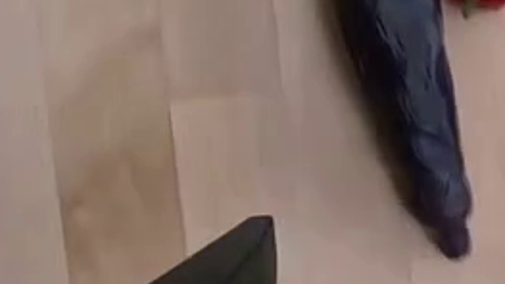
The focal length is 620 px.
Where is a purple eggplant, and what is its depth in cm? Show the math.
Pixel: (398, 48)
Edges: (355, 74), (446, 53)
Apparent span = sqrt((446 - 355)^2 + (74 - 53)^2) = 93 px
Physical span: about 3.6 cm
Depth = focal length * physical span / apparent span = 620 * 3.6 / 93 = 24.0 cm
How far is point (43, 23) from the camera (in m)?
0.247
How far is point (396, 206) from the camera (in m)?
0.272
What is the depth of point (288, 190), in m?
0.264
